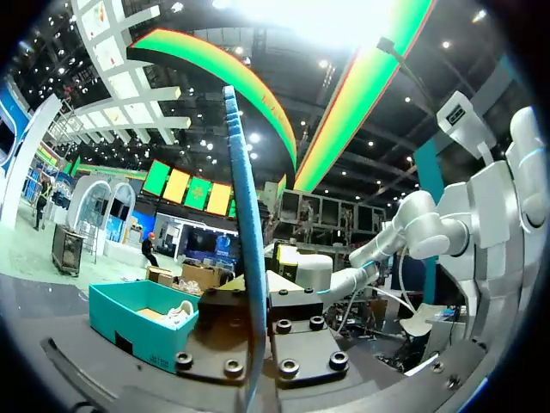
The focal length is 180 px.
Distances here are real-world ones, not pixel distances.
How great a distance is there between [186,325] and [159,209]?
794.1cm

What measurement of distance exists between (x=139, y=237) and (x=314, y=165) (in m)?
7.08

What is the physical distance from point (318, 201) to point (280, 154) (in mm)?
4408

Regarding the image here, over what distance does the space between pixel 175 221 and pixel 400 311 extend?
26.702 ft

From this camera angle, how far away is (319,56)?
10.943 ft

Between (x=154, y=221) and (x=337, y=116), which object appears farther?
(x=154, y=221)

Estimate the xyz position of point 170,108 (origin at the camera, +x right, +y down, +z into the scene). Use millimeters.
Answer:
(-3503, -3453, 5117)

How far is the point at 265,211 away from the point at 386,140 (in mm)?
5519

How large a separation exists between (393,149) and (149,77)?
344.75 inches

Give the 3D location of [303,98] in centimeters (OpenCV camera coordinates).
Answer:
(104.2, -321.6, 471.0)

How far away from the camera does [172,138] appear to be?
5992mm

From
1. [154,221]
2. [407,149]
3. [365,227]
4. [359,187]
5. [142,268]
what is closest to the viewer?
[365,227]

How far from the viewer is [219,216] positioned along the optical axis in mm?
7424

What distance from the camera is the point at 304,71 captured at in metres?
3.89

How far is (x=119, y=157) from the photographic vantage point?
21.686ft

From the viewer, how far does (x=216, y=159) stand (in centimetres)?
741.5

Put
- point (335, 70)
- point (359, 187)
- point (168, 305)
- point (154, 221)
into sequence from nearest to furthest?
point (168, 305) → point (335, 70) → point (154, 221) → point (359, 187)

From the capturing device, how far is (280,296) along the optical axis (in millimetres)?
72

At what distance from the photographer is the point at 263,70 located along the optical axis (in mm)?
4026

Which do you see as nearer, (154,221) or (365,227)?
(365,227)

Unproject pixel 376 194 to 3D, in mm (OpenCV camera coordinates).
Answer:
(4793, -490, 7073)

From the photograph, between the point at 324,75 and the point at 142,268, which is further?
the point at 142,268

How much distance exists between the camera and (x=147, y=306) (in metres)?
0.57
